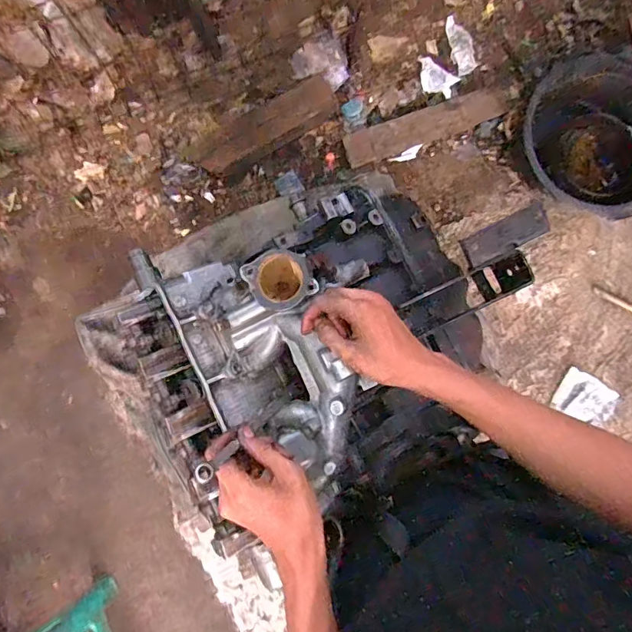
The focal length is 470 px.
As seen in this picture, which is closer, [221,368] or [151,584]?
[221,368]

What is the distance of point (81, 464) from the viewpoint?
1311mm

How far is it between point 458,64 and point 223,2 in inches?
27.86

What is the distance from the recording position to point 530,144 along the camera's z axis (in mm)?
1254

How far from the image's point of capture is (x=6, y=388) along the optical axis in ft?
4.39

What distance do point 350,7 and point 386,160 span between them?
0.43 meters

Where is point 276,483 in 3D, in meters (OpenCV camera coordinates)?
(-0.034, 0.146, 0.422)

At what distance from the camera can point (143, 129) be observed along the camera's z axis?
4.482 ft

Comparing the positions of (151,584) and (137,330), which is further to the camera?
(151,584)

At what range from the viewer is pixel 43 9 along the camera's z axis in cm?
103.0

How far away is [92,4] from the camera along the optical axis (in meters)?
1.06

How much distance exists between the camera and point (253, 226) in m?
0.81

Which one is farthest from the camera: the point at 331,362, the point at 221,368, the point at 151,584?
the point at 151,584

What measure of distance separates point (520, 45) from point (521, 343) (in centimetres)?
91.7

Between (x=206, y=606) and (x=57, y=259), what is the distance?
3.386ft

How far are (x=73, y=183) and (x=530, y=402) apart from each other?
1363 millimetres

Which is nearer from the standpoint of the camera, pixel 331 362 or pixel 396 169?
pixel 331 362

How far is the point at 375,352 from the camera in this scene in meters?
0.44

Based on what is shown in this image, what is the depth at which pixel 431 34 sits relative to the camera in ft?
4.55

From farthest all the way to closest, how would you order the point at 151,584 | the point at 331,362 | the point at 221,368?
the point at 151,584 > the point at 221,368 > the point at 331,362

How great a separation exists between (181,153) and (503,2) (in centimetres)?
107.3

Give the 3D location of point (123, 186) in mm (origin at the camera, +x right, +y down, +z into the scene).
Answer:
(-565, -379, 1378)

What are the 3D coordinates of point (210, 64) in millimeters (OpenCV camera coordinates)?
(-297, -705, 1302)
